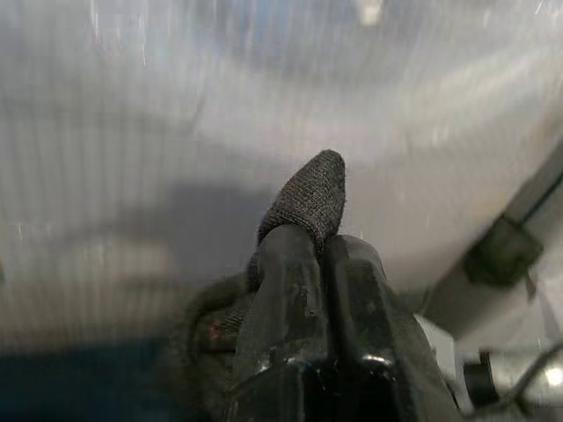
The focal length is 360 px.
Q1. What is the distance between the camera and pixel (406, 116)? Roughly is fine.
A1. Somewhere near 0.23 m.

Q2. Find the distance between pixel (436, 62) and the camera. Roughly is fine.
A2. The depth is 0.21 m.

Q3. Say the depth of pixel (89, 245). Roughly is fine.
A3. Its depth is about 0.20 m.

Q4. Would pixel (242, 111) be more than 0.34 m from the camera in this shot?
A4. no

Q5. Relative to the camera, is pixel (15, 85) farther off than pixel (442, 19)?
A5. no

